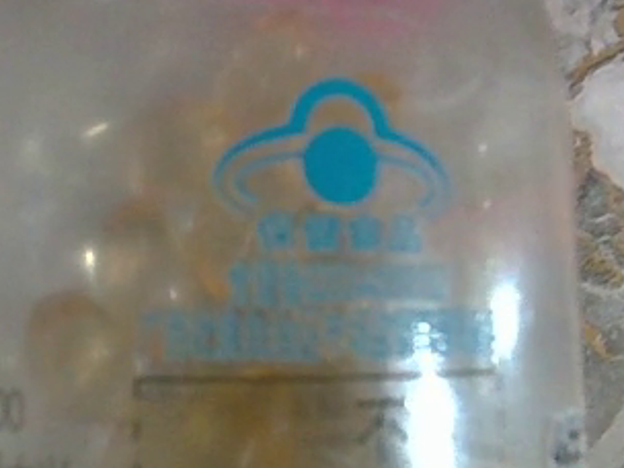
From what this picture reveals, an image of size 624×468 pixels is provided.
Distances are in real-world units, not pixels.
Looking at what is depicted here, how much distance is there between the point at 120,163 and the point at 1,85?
0.035ft

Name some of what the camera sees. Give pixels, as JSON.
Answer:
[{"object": "clear vial", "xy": [191, 276]}]

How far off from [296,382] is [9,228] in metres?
0.021

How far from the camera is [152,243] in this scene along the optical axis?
0.049 meters

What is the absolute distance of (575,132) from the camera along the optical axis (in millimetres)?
111

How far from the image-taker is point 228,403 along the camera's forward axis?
0.158 ft

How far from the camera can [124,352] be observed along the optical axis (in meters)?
0.048

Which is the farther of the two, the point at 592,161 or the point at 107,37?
the point at 592,161

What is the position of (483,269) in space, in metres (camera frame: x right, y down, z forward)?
(0.011, 0.002, 0.056)

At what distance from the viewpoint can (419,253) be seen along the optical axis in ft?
0.175

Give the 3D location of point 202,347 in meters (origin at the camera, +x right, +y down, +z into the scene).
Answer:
(-0.007, 0.007, 0.049)

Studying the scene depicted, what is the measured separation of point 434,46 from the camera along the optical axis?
0.192ft

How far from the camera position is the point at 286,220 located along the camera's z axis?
0.051 metres

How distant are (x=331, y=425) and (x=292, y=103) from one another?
0.067ft

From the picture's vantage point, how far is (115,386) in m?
0.048

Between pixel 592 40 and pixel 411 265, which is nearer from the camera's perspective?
pixel 411 265
